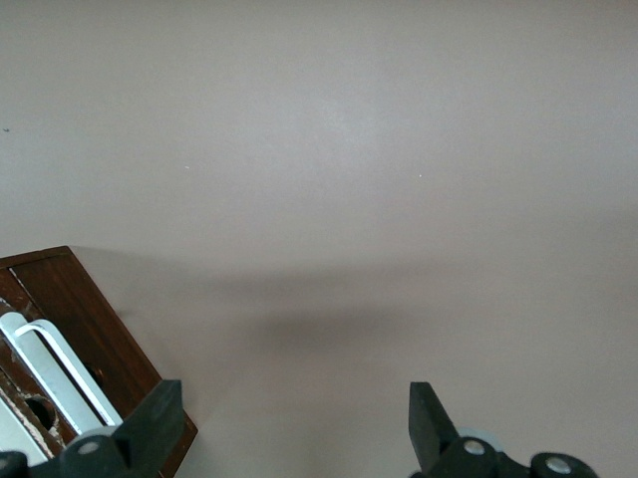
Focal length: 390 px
Input: distance from the point at 497,55 to the point at 205,327? Use inches.
Output: Roughly 22.4 inches in a straight line.
Input: How distant is the point at 583,159 from the point at 387,289? Use inches.
Output: approx 13.0 inches
Input: So how far away from us is the point at 546,29 in this picture? Use inches.
Output: 20.0 inches.
Input: What depth would a depth sensor at the camera report for the point at 250,422? Use inches.
Output: Roughly 24.6 inches from the viewpoint.
